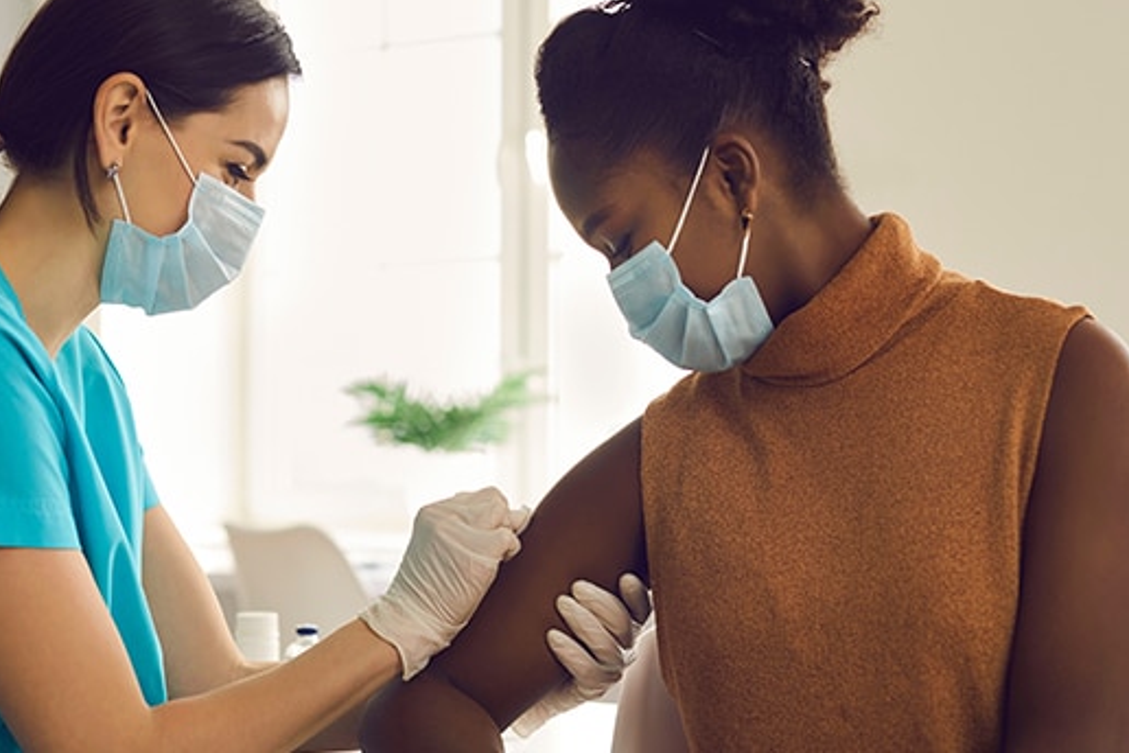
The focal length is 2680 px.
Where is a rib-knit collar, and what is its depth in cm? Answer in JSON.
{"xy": [850, 311], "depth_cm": 164.5}
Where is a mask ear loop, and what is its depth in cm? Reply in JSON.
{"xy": [688, 200], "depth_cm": 168.1}
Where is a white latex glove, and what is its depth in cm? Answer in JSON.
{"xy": [445, 574], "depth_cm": 179.0}
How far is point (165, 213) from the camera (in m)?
1.85
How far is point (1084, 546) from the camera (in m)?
1.56
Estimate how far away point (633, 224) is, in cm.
169.2
